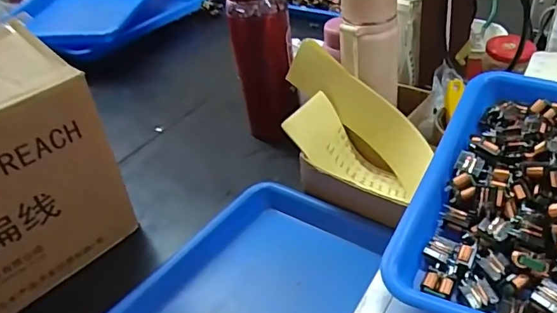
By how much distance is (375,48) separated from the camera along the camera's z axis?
56.1cm

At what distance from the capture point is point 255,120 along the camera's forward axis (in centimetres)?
72.7

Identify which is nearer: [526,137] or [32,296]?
[526,137]

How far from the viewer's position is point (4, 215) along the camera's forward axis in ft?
1.601

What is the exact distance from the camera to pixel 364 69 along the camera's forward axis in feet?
1.887

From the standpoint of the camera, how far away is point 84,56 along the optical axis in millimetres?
964

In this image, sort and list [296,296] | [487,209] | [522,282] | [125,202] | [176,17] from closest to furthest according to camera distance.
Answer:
[522,282]
[487,209]
[296,296]
[125,202]
[176,17]

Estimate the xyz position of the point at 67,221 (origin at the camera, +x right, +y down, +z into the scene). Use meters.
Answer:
(-0.222, 0.070, 0.545)

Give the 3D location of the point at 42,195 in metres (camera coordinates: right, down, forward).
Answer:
(-0.232, 0.039, 0.513)

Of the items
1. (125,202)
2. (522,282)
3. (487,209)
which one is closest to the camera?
(522,282)

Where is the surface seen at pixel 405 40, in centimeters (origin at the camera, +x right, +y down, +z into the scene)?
(17.2, -15.6, 65.2)

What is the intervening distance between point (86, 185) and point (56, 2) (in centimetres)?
84.8

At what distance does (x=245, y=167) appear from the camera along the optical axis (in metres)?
0.713

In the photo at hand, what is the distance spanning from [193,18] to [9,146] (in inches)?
29.65

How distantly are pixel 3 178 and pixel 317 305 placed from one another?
32.5 cm

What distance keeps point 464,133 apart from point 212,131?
457 millimetres

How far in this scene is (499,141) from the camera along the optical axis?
0.377 m

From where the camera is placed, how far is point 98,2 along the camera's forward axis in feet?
4.422

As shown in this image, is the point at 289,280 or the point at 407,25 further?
the point at 407,25

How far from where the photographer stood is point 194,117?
2.634 feet

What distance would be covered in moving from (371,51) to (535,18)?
0.477 m

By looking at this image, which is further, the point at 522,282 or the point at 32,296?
the point at 32,296

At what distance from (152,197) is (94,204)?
0.124 meters
